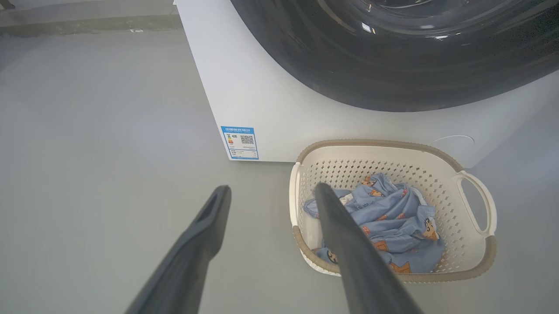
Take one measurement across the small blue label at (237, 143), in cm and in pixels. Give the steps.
Actual span ≈ 7.0 cm
Opposite edges: (225, 143), (256, 143)
Span in pixels = 256 − 225 = 31 px
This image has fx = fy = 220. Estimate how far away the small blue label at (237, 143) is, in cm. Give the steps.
Distance = focal length × actual span / span in pixels = 220 × 7.0 / 31 = 49.7 cm
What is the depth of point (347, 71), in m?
0.280
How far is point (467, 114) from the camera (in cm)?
36.3
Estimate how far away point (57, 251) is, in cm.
41.7
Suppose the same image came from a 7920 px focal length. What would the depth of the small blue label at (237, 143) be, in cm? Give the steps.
Distance = focal length × actual span / span in pixels = 7920 × 7.0 / 31 = 1788.4 cm
